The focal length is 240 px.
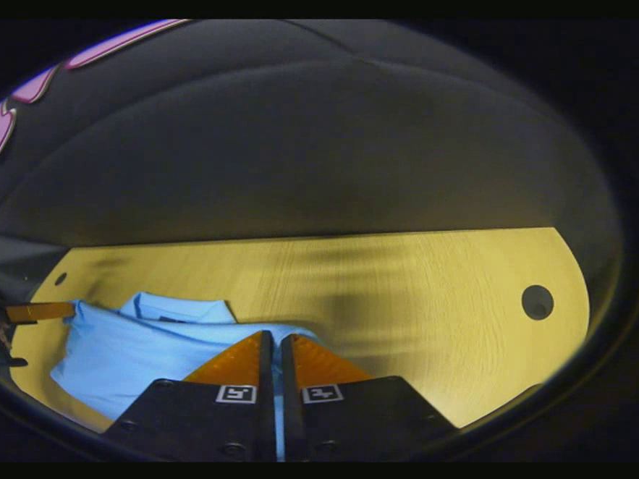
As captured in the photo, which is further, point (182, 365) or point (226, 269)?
point (226, 269)

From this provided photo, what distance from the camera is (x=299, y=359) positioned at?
10.0 cm

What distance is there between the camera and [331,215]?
25.4cm

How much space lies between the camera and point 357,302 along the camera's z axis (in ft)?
0.723

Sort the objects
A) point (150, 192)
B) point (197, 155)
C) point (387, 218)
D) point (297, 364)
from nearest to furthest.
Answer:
point (297, 364)
point (197, 155)
point (150, 192)
point (387, 218)

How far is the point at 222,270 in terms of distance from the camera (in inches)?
10.86

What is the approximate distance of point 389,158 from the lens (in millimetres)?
175

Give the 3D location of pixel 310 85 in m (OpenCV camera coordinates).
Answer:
(0.000, -0.109, 0.114)

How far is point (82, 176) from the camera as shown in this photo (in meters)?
0.142

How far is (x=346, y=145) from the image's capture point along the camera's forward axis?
16.4 centimetres

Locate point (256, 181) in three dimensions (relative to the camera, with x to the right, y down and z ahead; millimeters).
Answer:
(-56, -60, 198)

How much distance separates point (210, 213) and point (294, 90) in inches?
7.24

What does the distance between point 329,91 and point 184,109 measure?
10.0cm

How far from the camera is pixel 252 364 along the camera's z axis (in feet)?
0.292

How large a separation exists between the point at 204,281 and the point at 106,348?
0.178 meters

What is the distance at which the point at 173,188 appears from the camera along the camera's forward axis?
0.194 metres

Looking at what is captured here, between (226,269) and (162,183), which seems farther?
(226,269)

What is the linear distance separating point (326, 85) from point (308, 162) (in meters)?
0.076

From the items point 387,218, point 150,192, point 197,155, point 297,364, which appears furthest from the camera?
point 387,218

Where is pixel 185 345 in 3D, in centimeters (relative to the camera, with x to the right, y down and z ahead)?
(-12.6, 12.1, 17.6)

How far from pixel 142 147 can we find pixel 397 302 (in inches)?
11.27

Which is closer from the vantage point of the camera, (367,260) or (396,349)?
(396,349)

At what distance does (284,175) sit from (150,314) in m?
0.245
